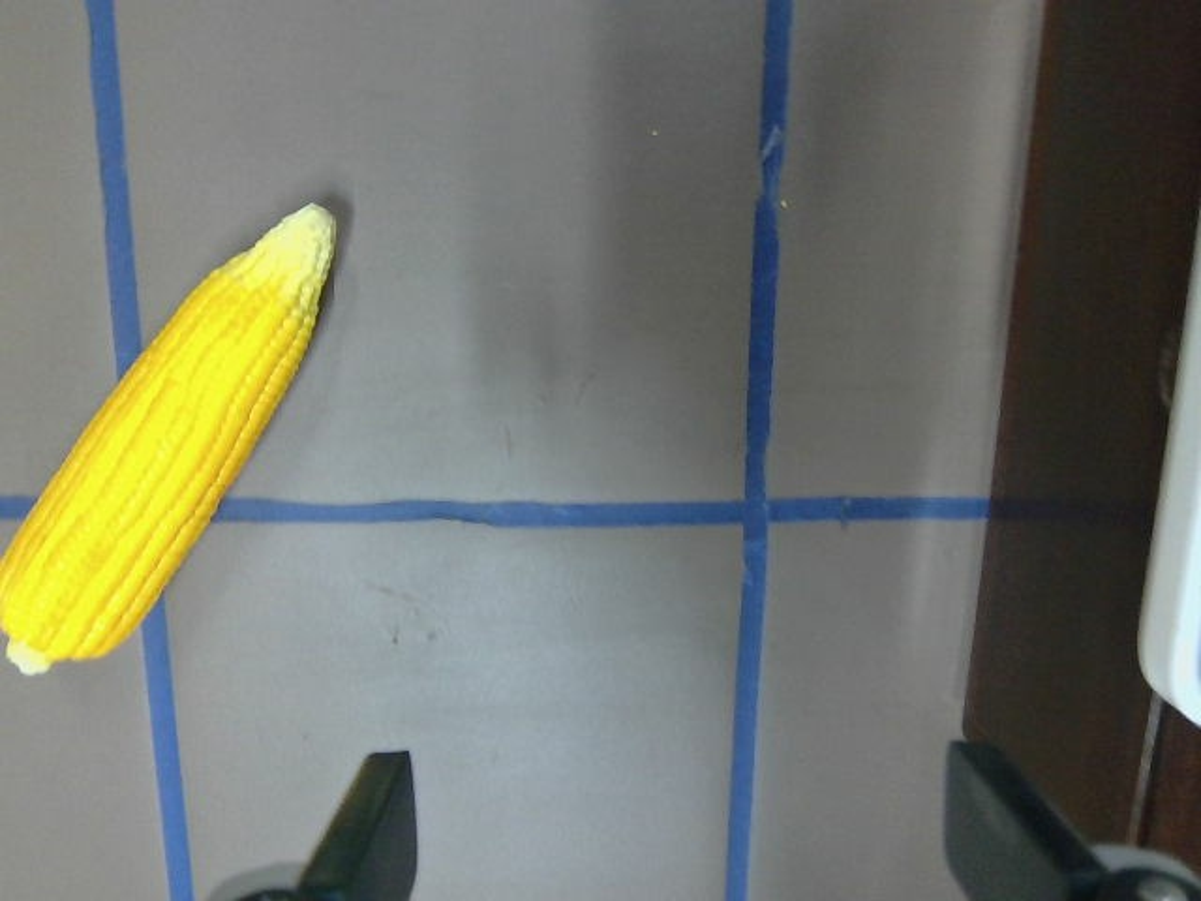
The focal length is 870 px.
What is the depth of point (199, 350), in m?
0.280
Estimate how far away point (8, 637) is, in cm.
33.0
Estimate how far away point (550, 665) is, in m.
0.353
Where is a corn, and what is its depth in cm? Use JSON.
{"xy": [119, 517], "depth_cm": 28.4}
